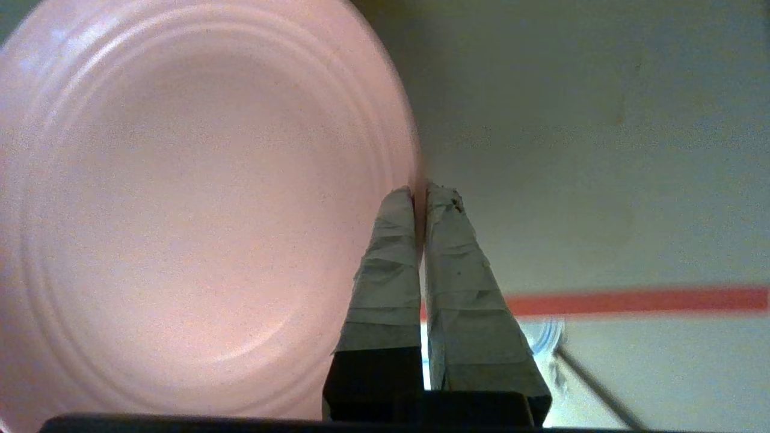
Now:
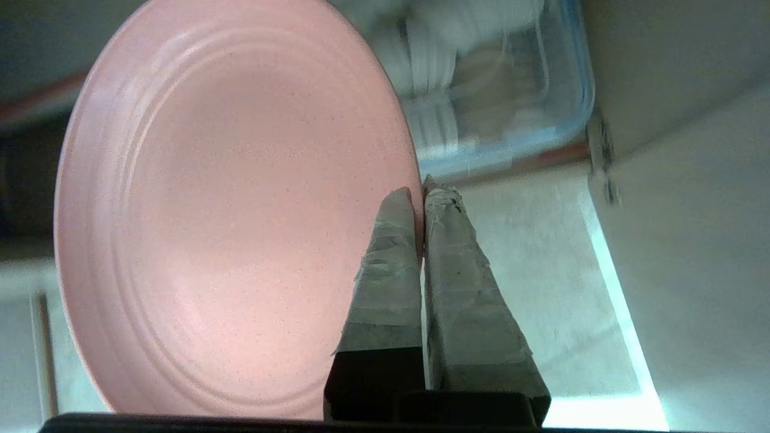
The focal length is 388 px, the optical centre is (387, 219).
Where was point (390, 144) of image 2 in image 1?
moved
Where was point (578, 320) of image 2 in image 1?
out of view
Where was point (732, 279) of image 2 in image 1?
out of view
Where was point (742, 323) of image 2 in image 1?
out of view
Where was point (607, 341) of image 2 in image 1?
out of view
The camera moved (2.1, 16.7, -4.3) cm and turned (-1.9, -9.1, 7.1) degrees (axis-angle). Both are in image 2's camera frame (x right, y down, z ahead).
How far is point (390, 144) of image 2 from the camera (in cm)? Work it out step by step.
In image 1: it moved, so can't triangulate
Depth by eye ≈ 14.6 cm
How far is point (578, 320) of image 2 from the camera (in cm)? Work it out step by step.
In image 1: out of view, so can't triangulate
Depth by eye ≈ 62.3 cm
